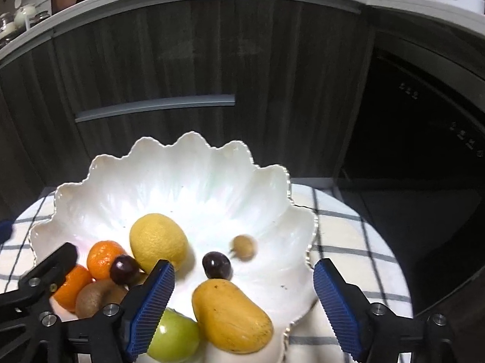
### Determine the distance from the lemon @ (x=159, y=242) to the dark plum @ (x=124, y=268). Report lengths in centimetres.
3.9 centimetres.

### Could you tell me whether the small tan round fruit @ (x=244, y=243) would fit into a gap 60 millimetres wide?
Yes.

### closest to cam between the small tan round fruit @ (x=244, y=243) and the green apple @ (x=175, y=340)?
The green apple.

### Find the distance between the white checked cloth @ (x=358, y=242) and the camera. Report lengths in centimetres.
25.4 centimetres.

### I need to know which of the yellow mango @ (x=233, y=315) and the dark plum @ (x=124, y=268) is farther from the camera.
The dark plum.

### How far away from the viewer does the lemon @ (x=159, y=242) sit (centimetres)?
18.8 centimetres.

